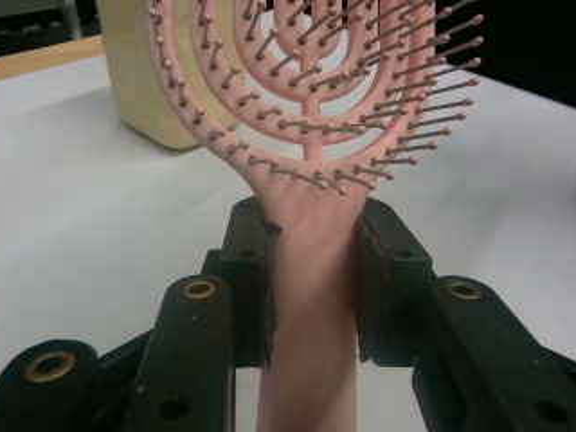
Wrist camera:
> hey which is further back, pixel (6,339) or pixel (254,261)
Pixel (6,339)
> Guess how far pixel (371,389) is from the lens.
~18.0cm
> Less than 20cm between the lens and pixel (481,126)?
Nope
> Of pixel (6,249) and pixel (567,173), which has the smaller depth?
Pixel (6,249)
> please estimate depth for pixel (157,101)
~26.1cm
